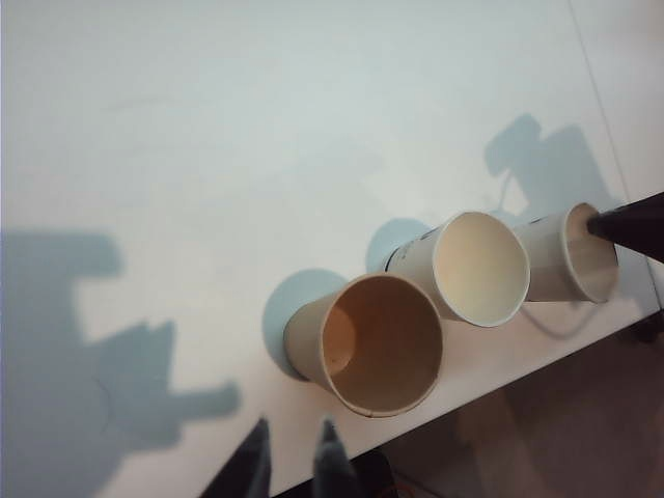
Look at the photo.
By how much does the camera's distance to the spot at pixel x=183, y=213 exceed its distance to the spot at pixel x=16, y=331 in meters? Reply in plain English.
My estimate is 0.046 m.
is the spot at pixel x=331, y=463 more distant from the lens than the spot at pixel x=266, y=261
No
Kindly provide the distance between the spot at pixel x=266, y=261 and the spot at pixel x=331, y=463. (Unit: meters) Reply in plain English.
It's about 0.247 m.
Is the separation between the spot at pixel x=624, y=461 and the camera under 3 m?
Yes
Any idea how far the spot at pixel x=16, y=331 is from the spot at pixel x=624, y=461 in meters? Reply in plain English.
The distance is about 1.917 m.
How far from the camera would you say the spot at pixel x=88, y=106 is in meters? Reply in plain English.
It's about 0.291 m away.
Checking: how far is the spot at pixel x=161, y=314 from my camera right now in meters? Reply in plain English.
0.290 m, roughly.
